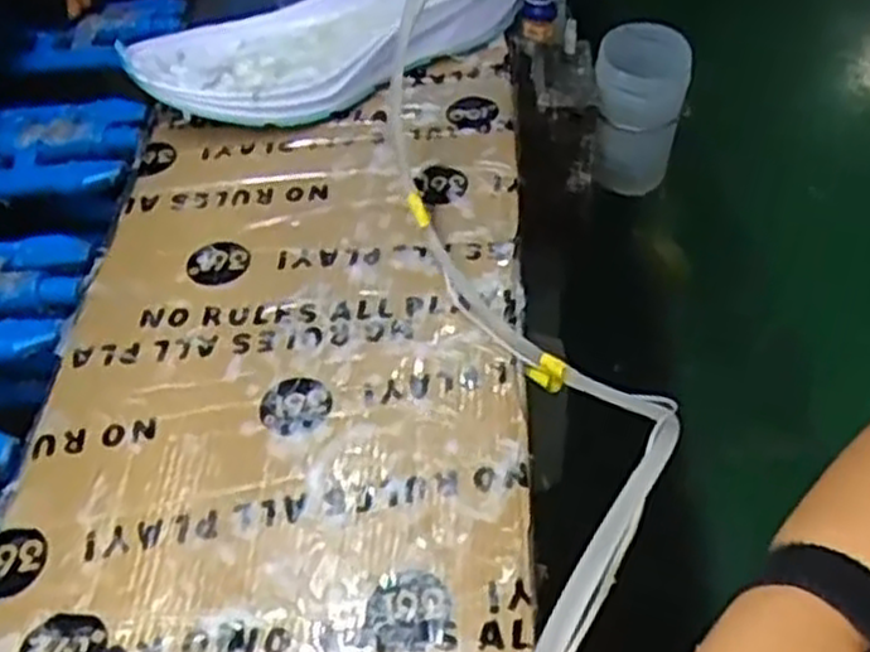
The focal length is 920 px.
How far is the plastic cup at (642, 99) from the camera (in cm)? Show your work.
Edge pixels: (644, 22), (641, 197)
True size ≈ 14.4 cm
Size in the image = sqrt((644 - 641)^2 + (197 - 22)^2) = 175 px
Distance = focal length * true size / size in the image = 920 * 14.4 / 175 = 75.7 cm
